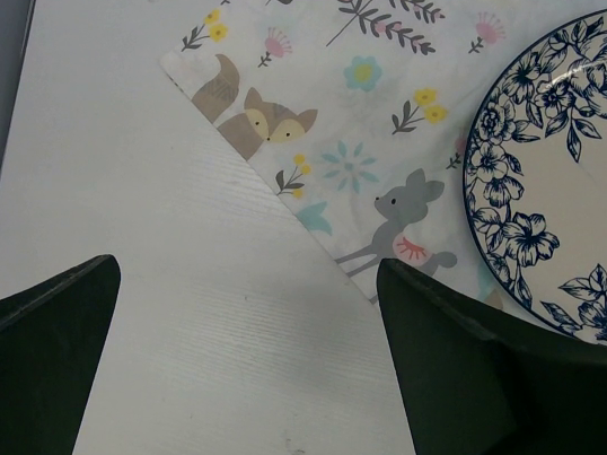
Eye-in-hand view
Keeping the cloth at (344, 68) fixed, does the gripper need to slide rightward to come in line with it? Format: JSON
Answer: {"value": true}
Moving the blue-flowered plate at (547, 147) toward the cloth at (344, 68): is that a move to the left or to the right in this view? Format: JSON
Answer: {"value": "left"}
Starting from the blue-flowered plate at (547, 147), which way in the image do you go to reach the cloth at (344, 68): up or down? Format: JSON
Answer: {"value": "up"}
